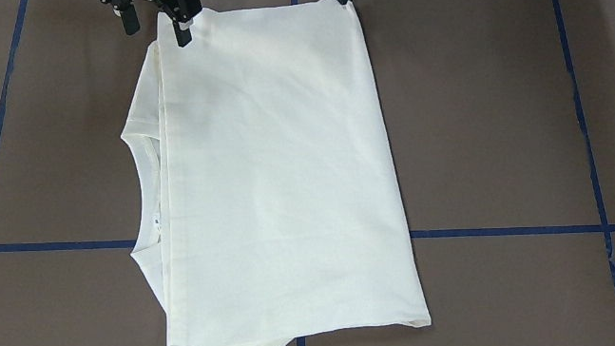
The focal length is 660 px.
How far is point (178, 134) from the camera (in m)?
0.877
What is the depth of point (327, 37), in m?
0.939
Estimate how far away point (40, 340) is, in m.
0.772
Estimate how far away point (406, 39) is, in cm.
96.7
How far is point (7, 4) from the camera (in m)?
0.963
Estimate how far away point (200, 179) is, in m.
0.853
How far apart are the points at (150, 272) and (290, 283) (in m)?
0.170
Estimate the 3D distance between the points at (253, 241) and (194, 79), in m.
0.252
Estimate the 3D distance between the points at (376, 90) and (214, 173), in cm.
25.2
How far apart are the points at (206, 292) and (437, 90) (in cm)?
41.7
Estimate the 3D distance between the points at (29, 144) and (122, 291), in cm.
24.5
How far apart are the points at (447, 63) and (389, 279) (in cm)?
34.3
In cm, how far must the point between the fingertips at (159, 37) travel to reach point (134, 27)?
3.9
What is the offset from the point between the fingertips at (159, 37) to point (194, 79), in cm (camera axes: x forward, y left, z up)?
3.8, -3.8, -5.2
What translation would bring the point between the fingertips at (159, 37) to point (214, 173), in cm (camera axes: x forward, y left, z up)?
-2.3, -7.8, -18.1
